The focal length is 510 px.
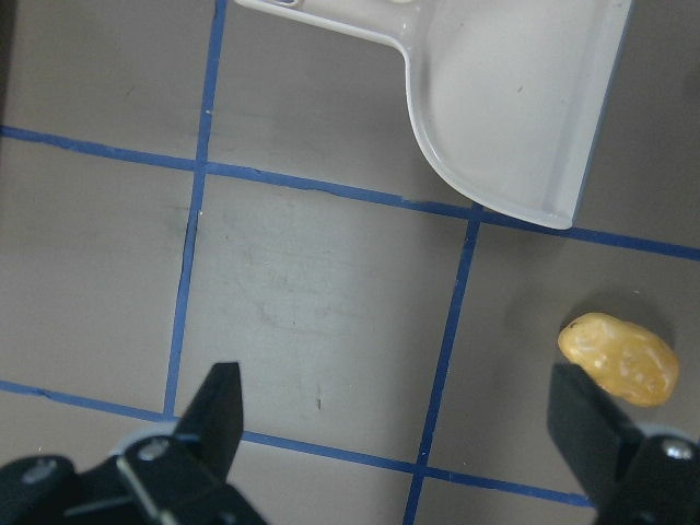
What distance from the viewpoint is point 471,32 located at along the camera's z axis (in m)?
0.440

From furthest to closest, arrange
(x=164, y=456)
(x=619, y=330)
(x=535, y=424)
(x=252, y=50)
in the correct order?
(x=535, y=424), (x=252, y=50), (x=619, y=330), (x=164, y=456)

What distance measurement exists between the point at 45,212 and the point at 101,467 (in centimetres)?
47.2

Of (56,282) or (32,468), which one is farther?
(56,282)

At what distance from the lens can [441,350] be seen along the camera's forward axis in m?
0.492

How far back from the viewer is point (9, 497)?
0.090m

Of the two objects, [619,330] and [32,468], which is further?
[619,330]

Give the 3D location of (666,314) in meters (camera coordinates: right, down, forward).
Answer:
(0.294, 0.051, 0.476)

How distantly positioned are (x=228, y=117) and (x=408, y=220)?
195 mm

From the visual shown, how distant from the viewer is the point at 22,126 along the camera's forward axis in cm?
48.5

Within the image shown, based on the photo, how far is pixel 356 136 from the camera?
1.544 ft

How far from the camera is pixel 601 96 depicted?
1.476 feet

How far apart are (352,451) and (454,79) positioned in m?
0.369

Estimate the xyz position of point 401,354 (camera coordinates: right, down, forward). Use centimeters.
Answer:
(4.6, 9.2, 49.5)

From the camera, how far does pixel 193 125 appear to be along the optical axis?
477mm

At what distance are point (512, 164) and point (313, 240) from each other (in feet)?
0.645

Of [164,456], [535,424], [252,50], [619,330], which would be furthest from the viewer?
[535,424]

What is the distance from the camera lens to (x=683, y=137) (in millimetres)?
457

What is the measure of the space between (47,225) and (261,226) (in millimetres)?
213

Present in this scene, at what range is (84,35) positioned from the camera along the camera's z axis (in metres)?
0.472

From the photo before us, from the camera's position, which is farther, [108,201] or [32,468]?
[108,201]

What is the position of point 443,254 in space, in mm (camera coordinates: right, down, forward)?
(84, -6, 480)

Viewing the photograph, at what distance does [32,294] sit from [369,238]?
0.342 meters
